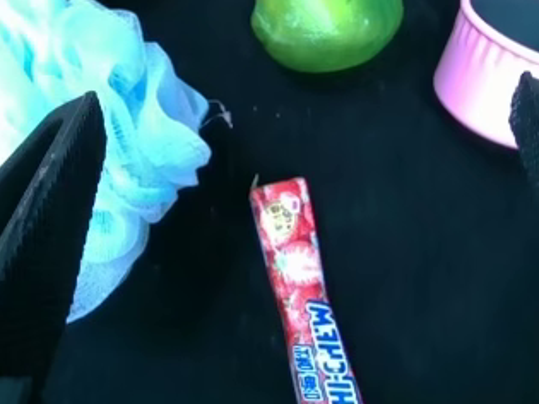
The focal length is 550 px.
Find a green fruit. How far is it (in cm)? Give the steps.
Position in the image: (329, 2)
Edges: (254, 11), (401, 11)
Size in pixels = 401 - 254 = 147 px
True size ≈ 7.9 cm
Depth = focal length × true size / size in pixels = 550 × 7.9 / 147 = 29.6 cm
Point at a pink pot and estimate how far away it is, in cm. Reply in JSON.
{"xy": [522, 19], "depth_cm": 30.8}
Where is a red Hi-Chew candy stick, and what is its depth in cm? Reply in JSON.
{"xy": [329, 398], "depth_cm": 25.4}
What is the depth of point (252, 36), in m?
0.328
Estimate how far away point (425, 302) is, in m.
0.288
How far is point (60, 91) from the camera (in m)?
0.199
